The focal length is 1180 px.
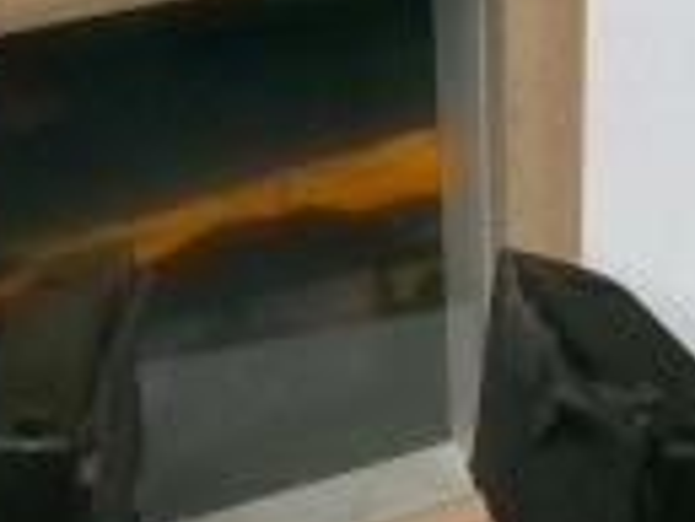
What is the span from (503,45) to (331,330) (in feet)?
0.145

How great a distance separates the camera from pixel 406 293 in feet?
0.547

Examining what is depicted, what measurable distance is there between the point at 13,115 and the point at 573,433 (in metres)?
0.088

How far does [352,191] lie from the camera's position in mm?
155

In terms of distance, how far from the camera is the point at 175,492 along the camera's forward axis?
6.69 inches

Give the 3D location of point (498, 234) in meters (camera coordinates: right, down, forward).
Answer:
(0.020, -0.004, 0.169)

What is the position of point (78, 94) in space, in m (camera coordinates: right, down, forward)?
(-0.034, -0.021, 0.143)

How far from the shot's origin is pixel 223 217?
0.516ft

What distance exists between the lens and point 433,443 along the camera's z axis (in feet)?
0.587

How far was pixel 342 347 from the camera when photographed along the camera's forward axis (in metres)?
0.165

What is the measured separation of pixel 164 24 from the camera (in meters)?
0.138

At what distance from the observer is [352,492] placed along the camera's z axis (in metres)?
0.176

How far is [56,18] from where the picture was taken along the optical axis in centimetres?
13.7

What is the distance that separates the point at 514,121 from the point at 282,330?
1.66 inches

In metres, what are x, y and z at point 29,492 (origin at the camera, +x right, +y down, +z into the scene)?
(-0.019, 0.014, 0.068)
